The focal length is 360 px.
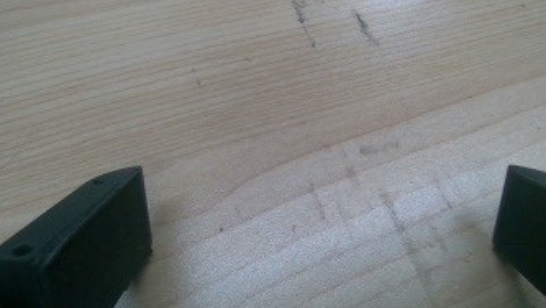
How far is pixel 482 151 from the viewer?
0.350 ft

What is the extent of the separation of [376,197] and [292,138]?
0.03 metres

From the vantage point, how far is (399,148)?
0.355 feet

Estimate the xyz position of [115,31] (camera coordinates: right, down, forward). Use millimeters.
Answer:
(-59, -46, 134)

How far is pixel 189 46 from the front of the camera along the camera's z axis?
0.424 ft

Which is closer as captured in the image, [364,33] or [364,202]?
[364,202]

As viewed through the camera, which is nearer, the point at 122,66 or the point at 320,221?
the point at 320,221

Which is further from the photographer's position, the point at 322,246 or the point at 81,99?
the point at 81,99

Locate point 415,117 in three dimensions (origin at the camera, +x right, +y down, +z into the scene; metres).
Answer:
(0.046, -0.012, 0.113)

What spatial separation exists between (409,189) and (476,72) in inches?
2.06

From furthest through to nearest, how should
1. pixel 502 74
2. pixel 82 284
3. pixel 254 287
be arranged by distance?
pixel 502 74 > pixel 254 287 > pixel 82 284

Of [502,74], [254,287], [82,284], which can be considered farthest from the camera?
[502,74]

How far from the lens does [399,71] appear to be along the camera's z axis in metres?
0.12

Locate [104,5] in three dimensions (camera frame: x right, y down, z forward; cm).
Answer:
(-6.6, -5.8, 14.0)

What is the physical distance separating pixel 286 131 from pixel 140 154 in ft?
0.15

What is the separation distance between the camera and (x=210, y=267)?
9.4 cm

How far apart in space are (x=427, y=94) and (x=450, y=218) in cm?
4.3

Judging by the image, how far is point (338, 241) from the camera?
9.6 centimetres

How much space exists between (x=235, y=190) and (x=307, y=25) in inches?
2.73

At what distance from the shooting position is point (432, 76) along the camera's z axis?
12.0 cm

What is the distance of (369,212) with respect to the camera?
0.326 ft

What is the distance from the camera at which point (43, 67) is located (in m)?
0.13

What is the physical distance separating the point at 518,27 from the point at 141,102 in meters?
0.14
